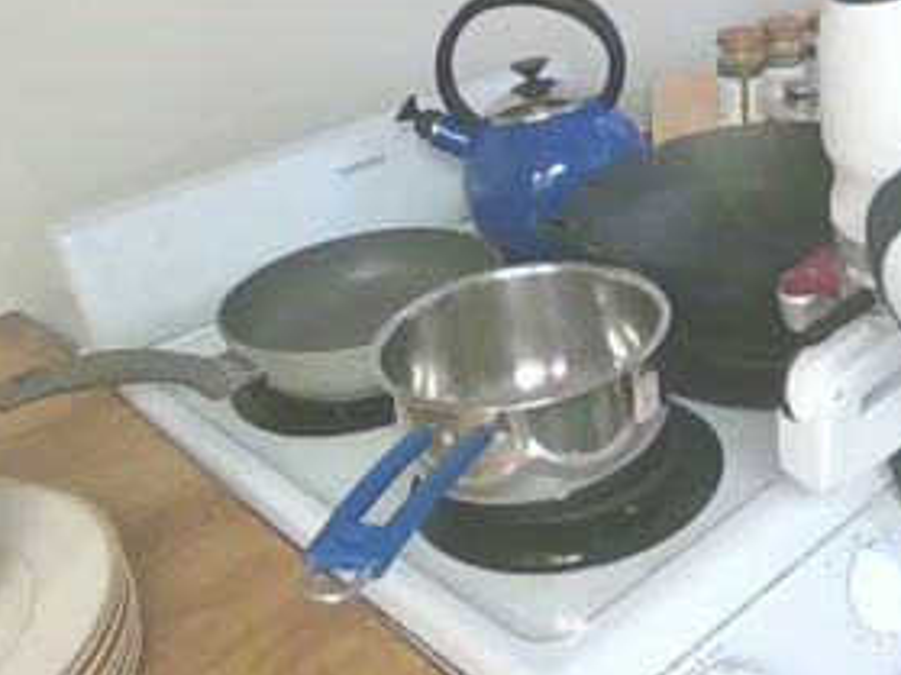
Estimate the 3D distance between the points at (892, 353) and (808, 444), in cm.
6.2
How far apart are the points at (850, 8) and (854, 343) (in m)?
0.17
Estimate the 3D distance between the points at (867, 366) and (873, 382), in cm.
1.7
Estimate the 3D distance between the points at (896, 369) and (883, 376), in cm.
1.0
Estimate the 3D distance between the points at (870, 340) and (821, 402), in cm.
4.1
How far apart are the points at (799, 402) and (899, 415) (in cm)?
6.6
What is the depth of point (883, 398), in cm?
64.8
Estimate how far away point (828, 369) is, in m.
0.62
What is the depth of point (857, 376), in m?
0.63
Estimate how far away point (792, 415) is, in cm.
64.0
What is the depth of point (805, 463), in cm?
64.4
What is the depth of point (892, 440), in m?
0.66
